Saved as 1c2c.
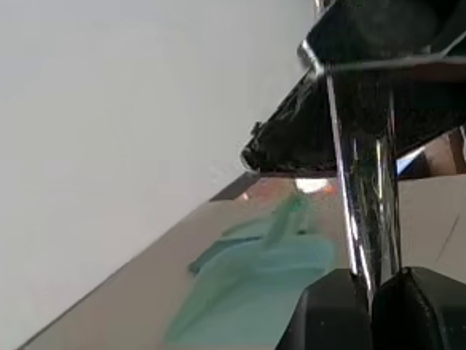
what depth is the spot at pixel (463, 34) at About 9.0 cm from the camera.
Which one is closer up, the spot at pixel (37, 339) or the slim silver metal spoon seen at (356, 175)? Should be the slim silver metal spoon seen at (356, 175).
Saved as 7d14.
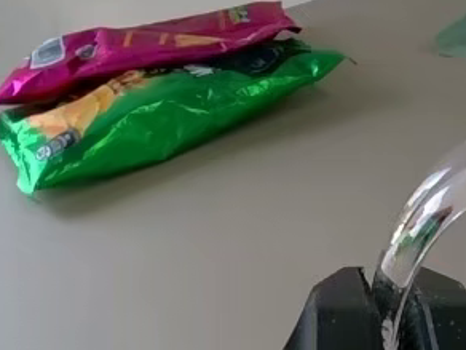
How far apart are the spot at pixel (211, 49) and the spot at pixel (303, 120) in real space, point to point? Looks like 7.4 cm.
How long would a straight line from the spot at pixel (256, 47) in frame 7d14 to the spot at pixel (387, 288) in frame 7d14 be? Around 34.3 cm, point to point.
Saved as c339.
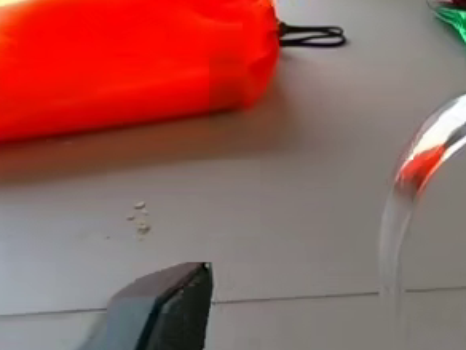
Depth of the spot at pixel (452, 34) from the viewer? The spot at pixel (452, 34) sits about 46.3 cm away.
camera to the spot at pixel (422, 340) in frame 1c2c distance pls The spot at pixel (422, 340) in frame 1c2c sits about 7.3 cm away.
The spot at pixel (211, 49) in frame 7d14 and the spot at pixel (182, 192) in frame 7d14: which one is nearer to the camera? Looks like the spot at pixel (182, 192) in frame 7d14.
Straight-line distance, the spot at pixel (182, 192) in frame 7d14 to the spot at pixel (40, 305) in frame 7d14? About 9.5 cm.
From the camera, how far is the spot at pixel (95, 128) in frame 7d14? Estimated at 34.9 cm.
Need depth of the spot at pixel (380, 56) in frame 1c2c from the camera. It's roughly 9.4 cm from the lens.
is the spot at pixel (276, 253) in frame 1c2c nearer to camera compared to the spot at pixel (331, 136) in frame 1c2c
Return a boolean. False
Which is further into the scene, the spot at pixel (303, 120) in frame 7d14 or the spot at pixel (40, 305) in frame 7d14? I think the spot at pixel (303, 120) in frame 7d14.
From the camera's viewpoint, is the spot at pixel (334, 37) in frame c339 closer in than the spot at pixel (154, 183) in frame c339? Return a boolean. False
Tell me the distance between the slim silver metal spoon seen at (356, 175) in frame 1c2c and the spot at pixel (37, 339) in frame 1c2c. The distance is about 63.1 cm.
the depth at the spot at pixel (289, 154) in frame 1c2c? Roughly 11.7 cm from the viewpoint.
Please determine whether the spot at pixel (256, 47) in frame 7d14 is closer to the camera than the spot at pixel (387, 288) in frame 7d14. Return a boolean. False
